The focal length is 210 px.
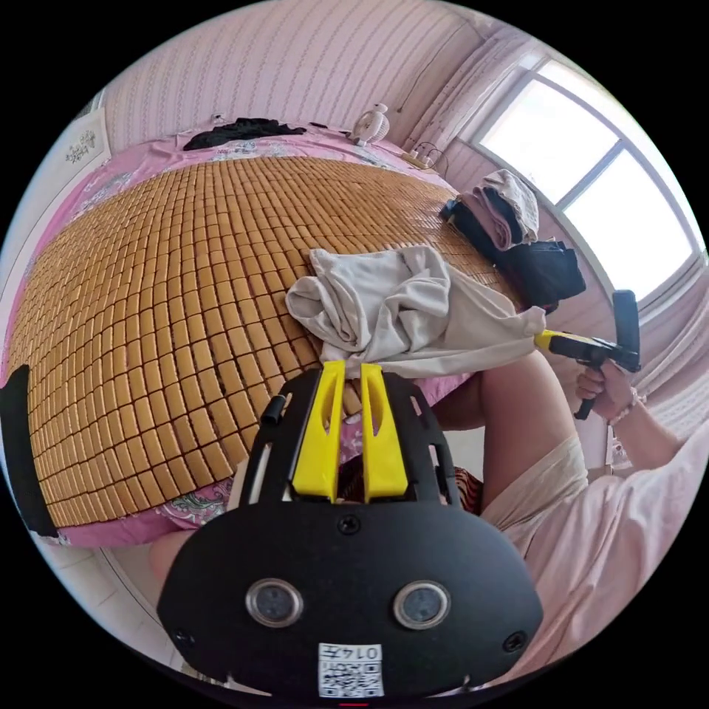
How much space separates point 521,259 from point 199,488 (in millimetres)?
1195

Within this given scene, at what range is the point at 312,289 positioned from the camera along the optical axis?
1.028 feet

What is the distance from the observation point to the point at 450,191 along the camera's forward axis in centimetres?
113.3

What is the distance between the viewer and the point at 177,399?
0.218 m

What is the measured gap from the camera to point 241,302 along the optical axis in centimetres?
30.1

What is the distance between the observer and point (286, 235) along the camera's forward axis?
0.392 metres

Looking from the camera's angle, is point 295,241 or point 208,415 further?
point 295,241

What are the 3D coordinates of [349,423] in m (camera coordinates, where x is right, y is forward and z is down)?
(-0.010, 0.294, 0.089)

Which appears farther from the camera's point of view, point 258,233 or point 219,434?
point 258,233

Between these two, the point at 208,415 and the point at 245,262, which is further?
the point at 245,262

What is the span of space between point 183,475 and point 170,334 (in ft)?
0.676

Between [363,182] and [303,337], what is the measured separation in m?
0.769

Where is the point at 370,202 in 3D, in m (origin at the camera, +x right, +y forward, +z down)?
(0.047, 0.587, -0.544)

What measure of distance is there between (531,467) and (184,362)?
60.4 centimetres

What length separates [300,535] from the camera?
4.3cm

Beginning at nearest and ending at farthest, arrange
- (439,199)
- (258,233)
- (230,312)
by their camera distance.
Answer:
(230,312), (258,233), (439,199)

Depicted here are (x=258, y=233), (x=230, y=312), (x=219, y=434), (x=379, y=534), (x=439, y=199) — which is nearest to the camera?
(x=379, y=534)

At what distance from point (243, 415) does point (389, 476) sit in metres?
0.245

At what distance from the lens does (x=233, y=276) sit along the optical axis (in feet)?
1.022

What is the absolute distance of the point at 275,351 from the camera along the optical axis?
0.295 m

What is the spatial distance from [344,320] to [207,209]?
18.55 inches

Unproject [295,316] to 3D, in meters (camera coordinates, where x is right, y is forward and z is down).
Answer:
(-0.094, 0.310, -0.071)

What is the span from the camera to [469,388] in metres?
0.543
